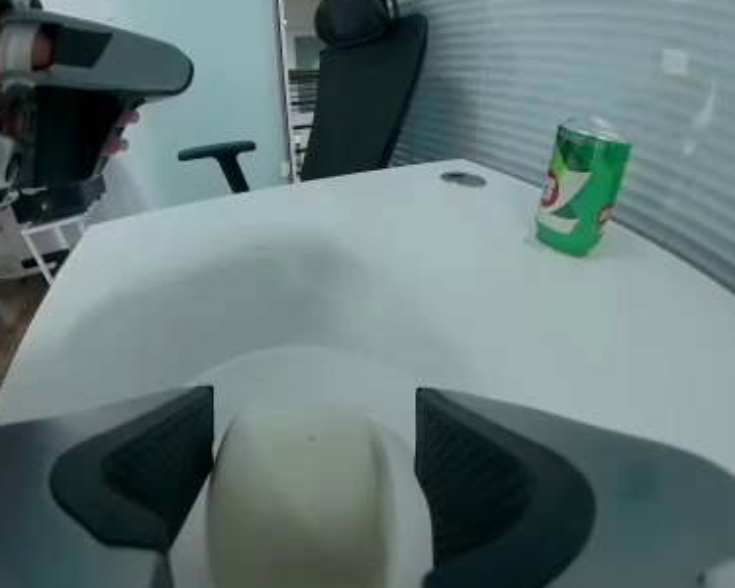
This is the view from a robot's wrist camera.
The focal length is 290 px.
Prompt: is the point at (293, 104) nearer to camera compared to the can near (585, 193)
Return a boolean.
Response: False

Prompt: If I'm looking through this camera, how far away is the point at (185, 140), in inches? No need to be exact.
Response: 54 in

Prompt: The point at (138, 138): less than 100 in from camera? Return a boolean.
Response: True

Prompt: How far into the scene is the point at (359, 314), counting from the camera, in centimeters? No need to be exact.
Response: 19 cm

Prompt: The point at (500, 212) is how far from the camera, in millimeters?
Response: 323 mm

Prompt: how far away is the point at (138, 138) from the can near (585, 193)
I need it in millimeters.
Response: 1972 mm

